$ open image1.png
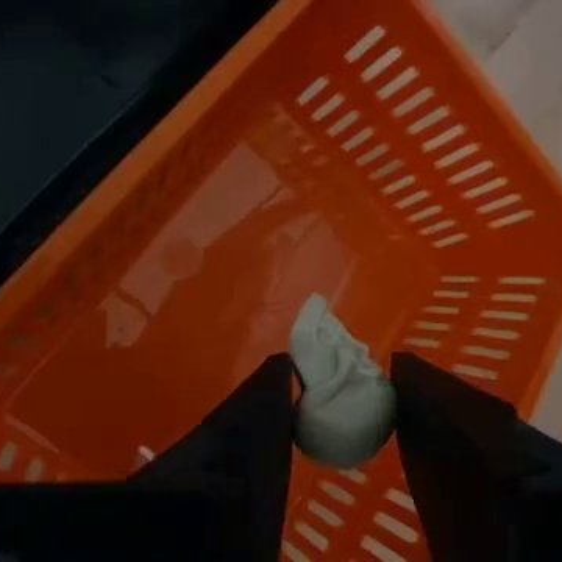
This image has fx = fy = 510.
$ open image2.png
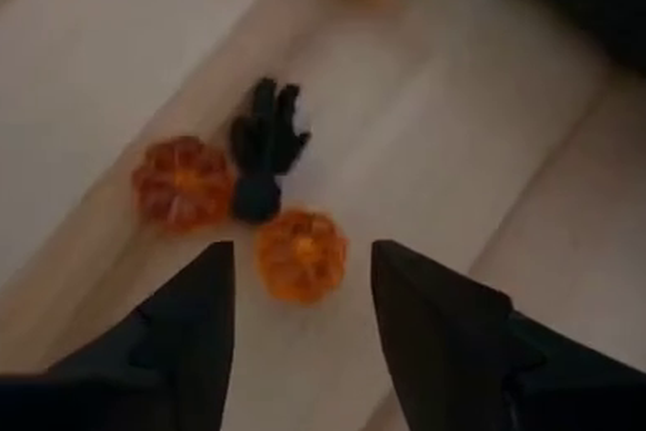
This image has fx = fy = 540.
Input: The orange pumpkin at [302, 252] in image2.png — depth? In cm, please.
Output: The distance between the lens and the orange pumpkin at [302, 252] in image2.png is 13.1 centimeters.
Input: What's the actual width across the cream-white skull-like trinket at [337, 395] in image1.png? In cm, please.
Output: For the cream-white skull-like trinket at [337, 395] in image1.png, the width is 1.6 centimeters.
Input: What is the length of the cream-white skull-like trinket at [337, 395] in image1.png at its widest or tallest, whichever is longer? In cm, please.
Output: Measured end to end, the cream-white skull-like trinket at [337, 395] in image1.png is approximately 3.1 centimeters.
